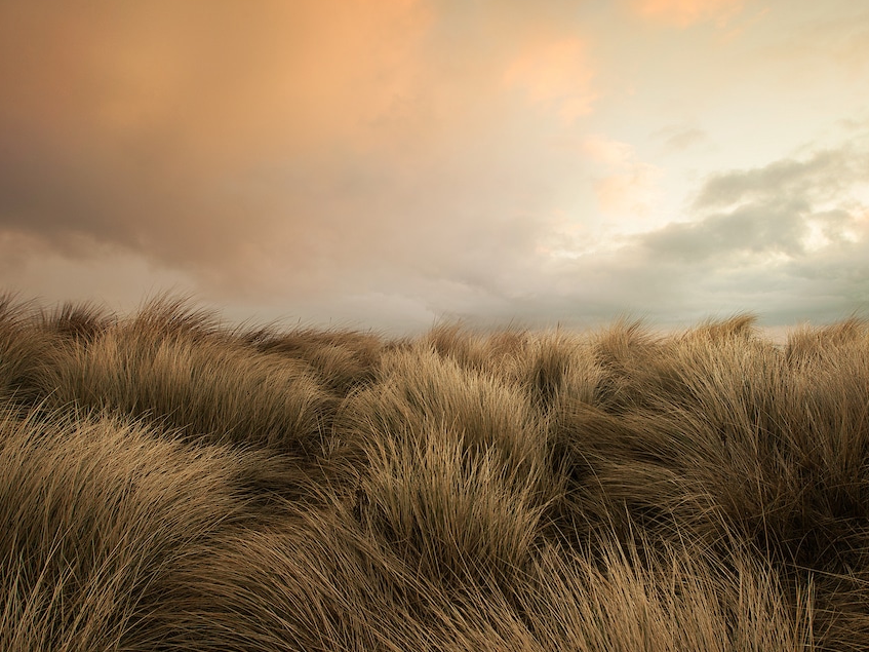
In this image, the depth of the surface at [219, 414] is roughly 8.9 feet.
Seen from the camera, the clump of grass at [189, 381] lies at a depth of 9.2 feet.
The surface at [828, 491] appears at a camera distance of 5.7 feet.
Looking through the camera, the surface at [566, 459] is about 7.7 feet away.
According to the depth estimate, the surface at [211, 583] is 4.8 feet from the camera.
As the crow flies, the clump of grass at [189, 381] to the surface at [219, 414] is 0.9 feet.
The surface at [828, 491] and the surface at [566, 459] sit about 3.1 feet from each other.
